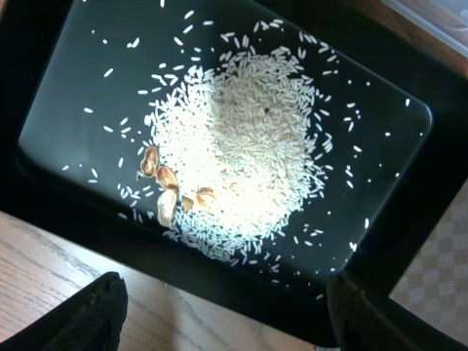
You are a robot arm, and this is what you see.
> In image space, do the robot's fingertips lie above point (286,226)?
No.
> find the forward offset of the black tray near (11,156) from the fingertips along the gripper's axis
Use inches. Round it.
Around 5 inches forward.
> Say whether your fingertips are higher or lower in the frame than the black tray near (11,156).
In the frame, the fingertips appear lower than the black tray near (11,156).
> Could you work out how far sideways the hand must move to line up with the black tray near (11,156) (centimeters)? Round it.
14 centimeters to the left, roughly.
